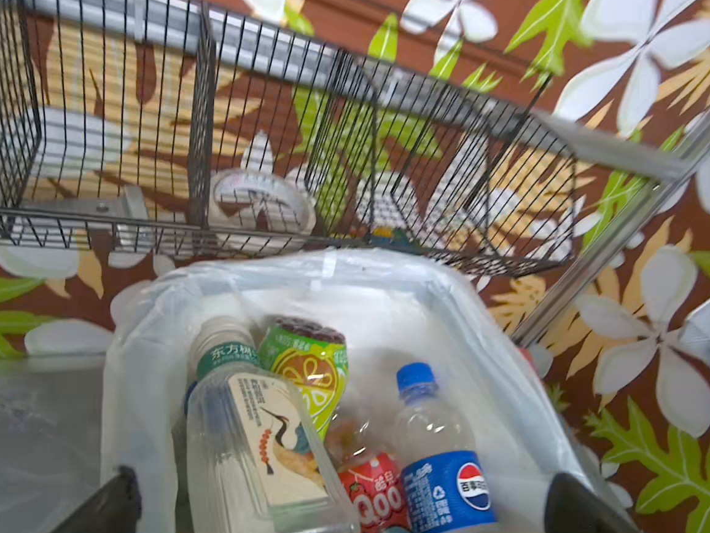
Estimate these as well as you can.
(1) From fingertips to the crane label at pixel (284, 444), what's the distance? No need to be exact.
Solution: ~96 mm
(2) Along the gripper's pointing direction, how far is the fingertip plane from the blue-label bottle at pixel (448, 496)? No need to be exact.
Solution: ~110 mm
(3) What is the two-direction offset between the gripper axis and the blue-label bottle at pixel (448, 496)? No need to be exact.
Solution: right by 69 mm / down by 151 mm
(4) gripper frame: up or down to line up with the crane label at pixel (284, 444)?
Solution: down
